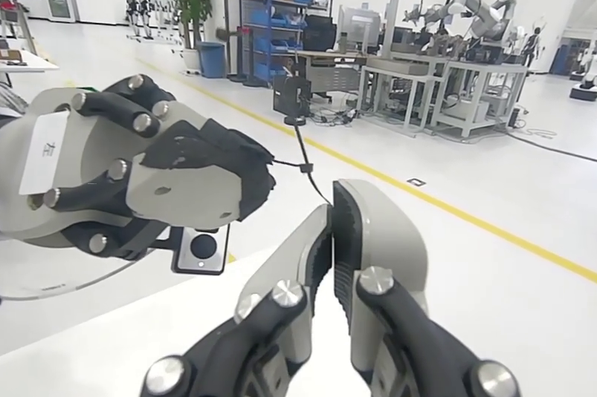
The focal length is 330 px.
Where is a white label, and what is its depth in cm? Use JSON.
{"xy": [45, 145], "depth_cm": 14.4}
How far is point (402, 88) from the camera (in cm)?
420.2
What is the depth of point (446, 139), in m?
3.689
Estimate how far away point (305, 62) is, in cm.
394.2
